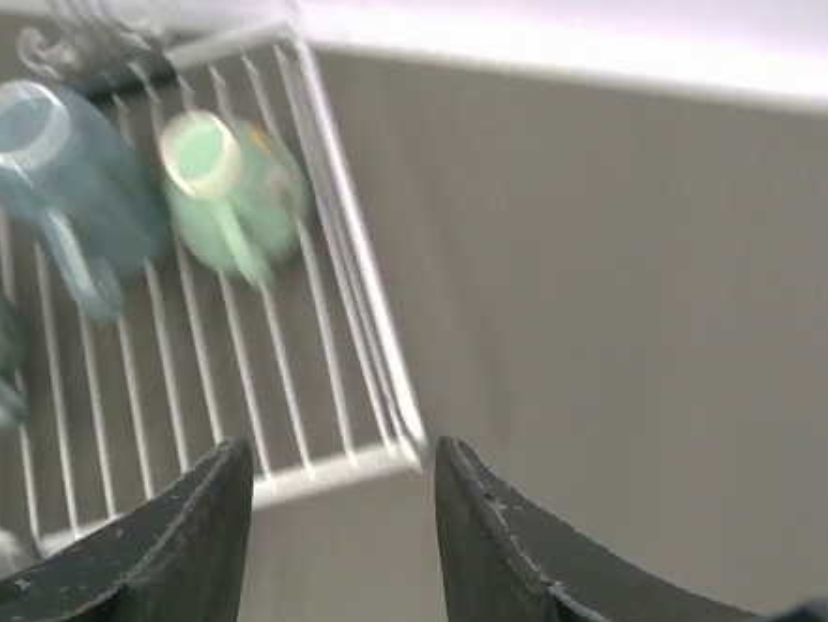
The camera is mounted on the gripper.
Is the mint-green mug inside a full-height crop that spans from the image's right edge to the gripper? No.
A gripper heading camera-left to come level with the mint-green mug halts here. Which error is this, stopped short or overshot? Stopped short.
